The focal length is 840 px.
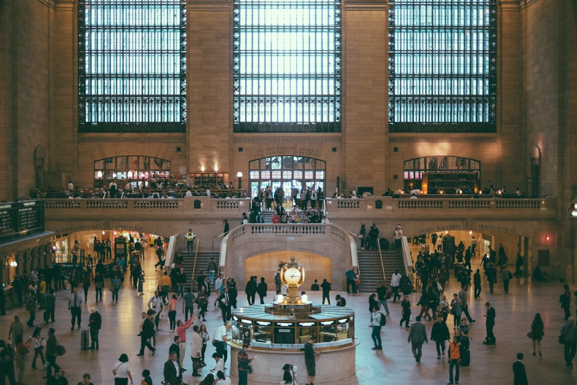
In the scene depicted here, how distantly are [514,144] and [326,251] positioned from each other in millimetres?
18825

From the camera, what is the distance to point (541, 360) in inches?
912

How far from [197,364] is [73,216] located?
960 inches

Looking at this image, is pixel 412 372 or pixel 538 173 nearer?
pixel 412 372

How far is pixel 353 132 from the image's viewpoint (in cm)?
5057

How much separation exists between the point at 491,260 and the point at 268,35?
20294 millimetres

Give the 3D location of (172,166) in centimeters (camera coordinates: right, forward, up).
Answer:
(-712, 5147, 160)

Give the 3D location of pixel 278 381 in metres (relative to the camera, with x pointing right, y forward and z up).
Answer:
(-0.24, 19.77, -4.47)

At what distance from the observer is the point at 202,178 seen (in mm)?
50221

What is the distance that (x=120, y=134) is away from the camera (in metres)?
51.9

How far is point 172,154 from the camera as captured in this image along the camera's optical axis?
5160 centimetres

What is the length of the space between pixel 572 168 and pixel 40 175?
29.5 metres

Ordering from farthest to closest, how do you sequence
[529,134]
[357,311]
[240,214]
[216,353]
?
[529,134] → [240,214] → [357,311] → [216,353]

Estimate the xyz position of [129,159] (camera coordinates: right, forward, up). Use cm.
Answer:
(-987, 5213, 205)

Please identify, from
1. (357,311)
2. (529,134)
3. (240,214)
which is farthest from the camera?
(529,134)

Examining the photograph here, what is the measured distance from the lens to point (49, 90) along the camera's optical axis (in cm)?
5027

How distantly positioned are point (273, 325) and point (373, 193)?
31.6 meters

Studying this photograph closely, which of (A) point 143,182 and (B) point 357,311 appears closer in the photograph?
(B) point 357,311

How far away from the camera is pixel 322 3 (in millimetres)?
51660

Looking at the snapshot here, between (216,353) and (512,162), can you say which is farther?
(512,162)

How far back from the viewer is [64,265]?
38.4 meters

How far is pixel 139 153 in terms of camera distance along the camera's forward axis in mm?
51914

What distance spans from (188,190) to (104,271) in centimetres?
1139
